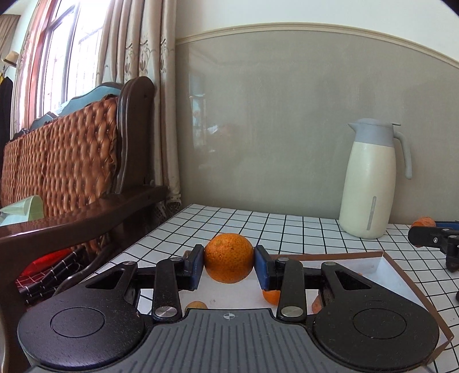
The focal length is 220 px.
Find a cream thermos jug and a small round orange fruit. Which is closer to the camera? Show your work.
Cream thermos jug: at (367, 201), depth ~ 40.2 cm
Small round orange fruit: at (228, 254), depth ~ 13.3 cm
Compare the depths: 13.3 < 40.2
Closer to the camera: small round orange fruit
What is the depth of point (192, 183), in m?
0.696
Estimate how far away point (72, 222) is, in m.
0.324
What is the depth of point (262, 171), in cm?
61.3
